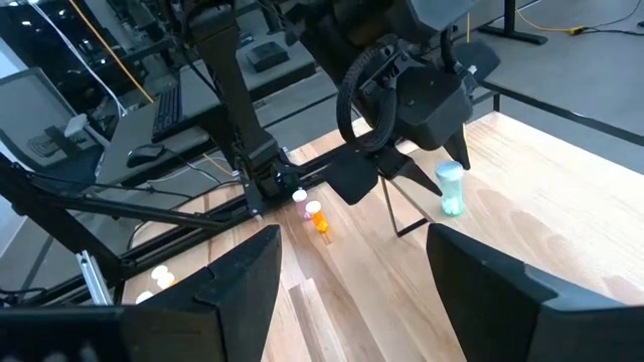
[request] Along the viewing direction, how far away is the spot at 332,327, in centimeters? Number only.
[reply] 46
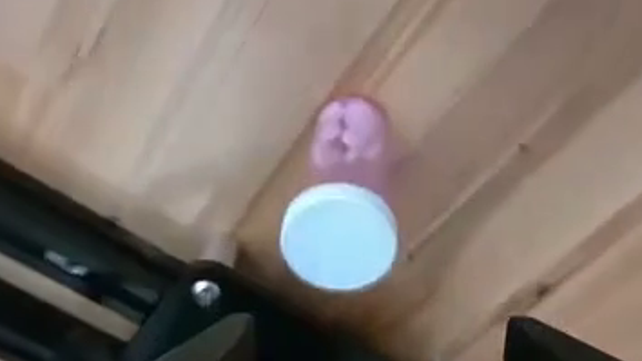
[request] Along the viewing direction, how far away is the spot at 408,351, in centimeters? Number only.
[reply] 22
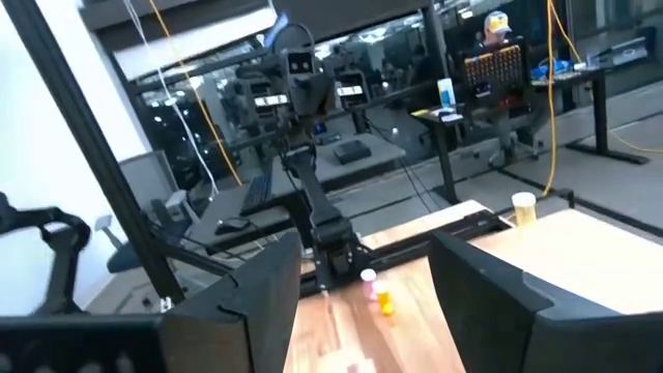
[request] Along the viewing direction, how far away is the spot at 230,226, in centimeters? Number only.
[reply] 108
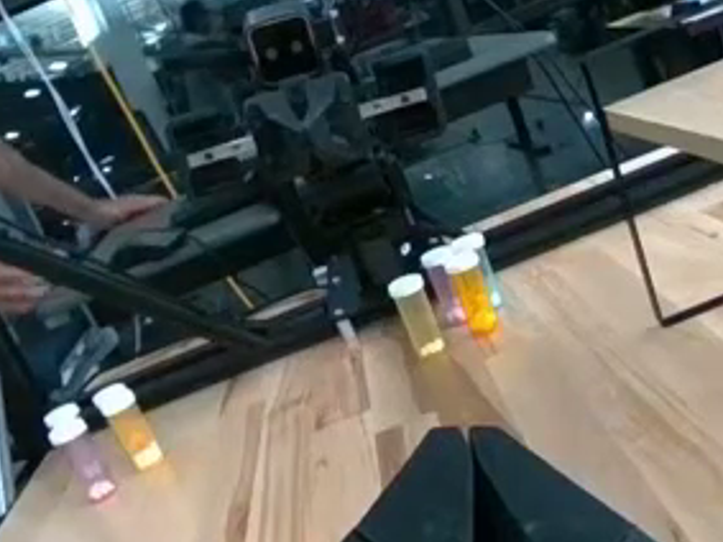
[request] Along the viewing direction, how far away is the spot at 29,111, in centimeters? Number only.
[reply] 370
